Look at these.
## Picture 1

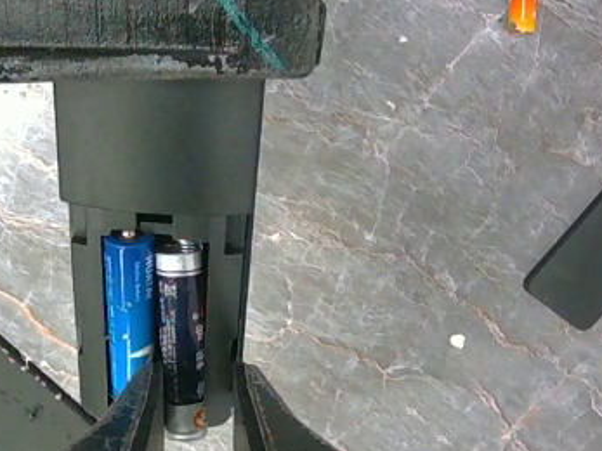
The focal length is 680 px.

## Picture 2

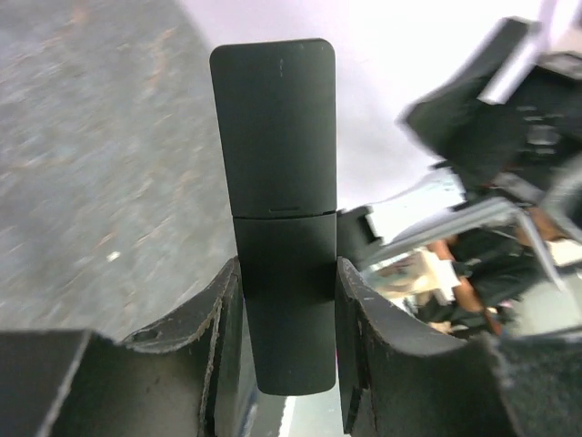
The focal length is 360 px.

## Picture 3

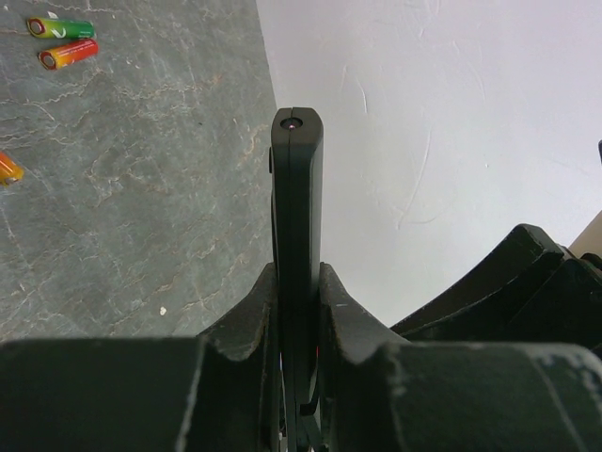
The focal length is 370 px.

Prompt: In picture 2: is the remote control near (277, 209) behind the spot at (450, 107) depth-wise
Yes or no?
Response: no

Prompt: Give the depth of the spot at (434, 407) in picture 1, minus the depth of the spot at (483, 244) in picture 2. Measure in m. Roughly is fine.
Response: -1.12m

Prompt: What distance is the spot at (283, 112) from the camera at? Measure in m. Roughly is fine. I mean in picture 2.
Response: 0.11m

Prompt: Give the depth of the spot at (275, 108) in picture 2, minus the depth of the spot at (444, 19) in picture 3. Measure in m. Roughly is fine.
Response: -0.55m

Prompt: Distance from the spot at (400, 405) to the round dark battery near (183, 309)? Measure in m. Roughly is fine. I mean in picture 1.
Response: 0.21m

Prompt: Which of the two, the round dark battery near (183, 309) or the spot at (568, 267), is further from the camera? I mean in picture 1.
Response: the spot at (568, 267)

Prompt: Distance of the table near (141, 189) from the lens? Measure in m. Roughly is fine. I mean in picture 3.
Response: 0.27m

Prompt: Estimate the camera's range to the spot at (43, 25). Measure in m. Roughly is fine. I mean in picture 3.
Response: 0.20m

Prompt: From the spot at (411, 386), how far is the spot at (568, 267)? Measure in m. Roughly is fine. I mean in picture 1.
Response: 0.09m

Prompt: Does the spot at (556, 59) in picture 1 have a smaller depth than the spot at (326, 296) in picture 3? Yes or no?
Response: no

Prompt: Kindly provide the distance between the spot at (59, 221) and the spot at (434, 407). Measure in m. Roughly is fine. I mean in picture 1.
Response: 0.20m

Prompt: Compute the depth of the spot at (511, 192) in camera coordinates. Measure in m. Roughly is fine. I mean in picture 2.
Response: 0.24m

